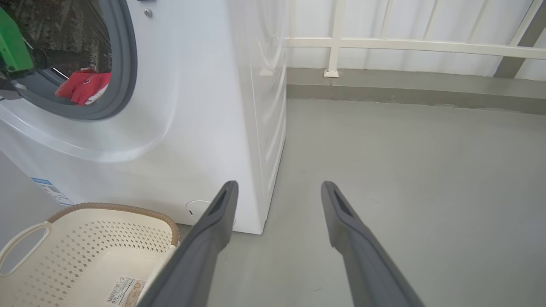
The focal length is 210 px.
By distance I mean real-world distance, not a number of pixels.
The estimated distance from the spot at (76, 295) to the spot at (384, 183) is 32 inches.
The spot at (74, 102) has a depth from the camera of 14 inches.
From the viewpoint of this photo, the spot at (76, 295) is 16 inches away.
